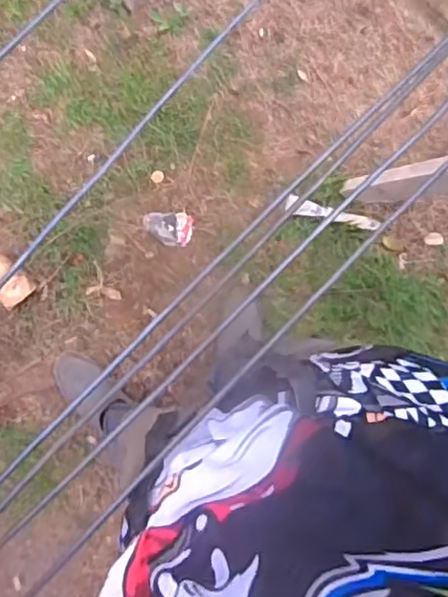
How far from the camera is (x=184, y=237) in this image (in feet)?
4.331

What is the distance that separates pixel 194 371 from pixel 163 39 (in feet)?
2.516

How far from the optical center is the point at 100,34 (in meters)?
1.260

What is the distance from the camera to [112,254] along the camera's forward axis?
1300 millimetres

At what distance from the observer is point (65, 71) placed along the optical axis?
126.4 cm

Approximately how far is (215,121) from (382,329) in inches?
23.55

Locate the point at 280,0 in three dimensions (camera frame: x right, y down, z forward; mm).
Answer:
(141, -718, 1297)

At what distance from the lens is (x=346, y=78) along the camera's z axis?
1.326 metres

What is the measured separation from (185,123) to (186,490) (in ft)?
3.296

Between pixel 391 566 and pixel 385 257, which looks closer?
pixel 391 566

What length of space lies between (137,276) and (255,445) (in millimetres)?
932

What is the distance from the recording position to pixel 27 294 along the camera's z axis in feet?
4.249

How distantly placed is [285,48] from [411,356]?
3.130 ft

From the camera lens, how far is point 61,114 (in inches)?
50.16

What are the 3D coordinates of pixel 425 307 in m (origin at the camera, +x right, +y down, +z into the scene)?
(0.451, 0.007, 1.379)

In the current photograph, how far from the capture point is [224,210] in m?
1.327

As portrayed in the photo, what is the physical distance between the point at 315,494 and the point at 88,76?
115.5 centimetres

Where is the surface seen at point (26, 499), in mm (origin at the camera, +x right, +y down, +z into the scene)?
(-437, 424, 1365)

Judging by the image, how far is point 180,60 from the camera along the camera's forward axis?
128.3 centimetres
